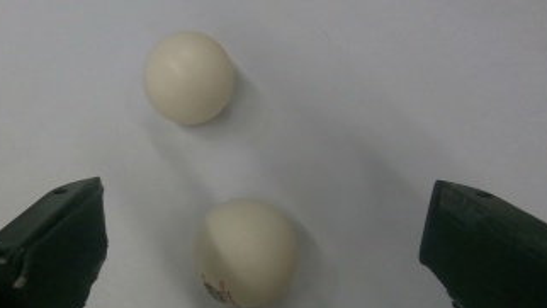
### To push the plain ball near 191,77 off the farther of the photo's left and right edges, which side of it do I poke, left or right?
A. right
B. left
B

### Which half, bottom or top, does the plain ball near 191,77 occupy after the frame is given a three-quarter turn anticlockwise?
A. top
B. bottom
A

